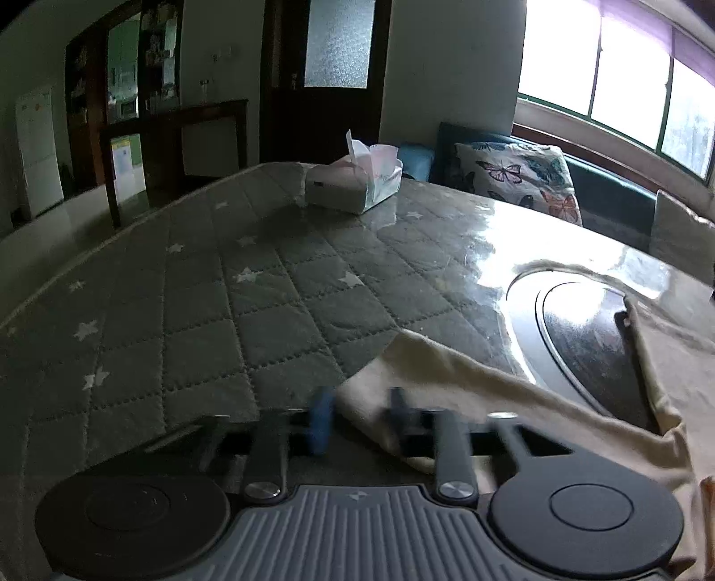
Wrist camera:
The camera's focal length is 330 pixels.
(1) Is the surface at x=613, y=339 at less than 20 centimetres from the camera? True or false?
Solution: false
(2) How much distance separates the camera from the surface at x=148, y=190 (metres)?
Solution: 2.51 metres
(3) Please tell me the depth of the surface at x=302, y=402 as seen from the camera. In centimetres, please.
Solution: 18 centimetres
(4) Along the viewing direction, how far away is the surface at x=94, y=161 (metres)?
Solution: 2.56 metres
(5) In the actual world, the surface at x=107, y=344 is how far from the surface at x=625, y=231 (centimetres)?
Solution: 218 centimetres
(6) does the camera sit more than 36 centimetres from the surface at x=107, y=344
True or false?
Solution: false
